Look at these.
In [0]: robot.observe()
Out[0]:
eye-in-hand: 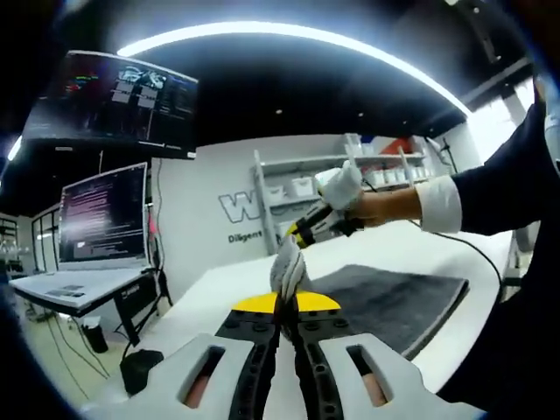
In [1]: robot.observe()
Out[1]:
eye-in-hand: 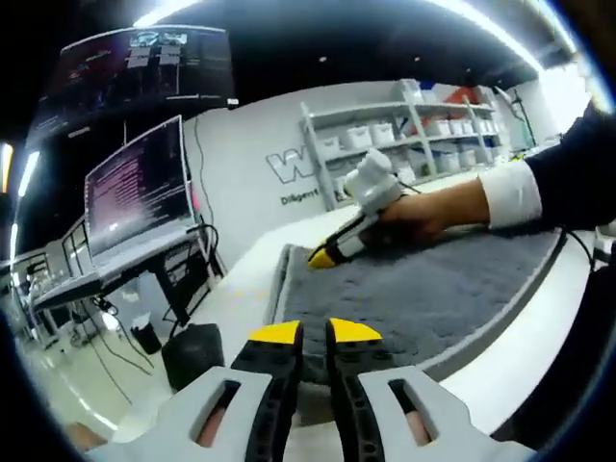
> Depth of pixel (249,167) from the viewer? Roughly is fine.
272cm
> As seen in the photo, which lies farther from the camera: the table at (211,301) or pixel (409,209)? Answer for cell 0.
the table at (211,301)
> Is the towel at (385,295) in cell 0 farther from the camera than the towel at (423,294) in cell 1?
yes
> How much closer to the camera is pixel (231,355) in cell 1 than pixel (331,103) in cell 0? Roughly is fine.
258cm
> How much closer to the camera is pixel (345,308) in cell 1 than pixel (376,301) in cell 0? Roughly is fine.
7cm
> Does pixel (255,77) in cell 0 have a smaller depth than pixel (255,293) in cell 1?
no
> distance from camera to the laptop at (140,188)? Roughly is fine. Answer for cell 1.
29cm
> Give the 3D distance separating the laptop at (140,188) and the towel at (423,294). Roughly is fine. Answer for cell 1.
48cm
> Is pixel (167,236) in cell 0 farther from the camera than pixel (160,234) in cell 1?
yes
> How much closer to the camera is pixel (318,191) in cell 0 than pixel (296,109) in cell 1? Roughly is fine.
240cm
